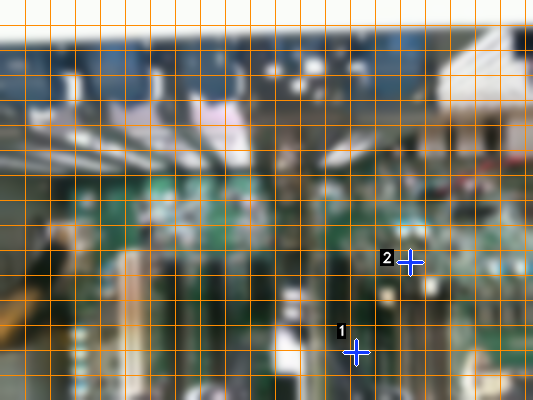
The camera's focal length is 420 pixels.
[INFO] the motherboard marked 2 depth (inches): 8.3
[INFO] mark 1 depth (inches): 8.3
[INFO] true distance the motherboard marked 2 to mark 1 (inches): 2.1
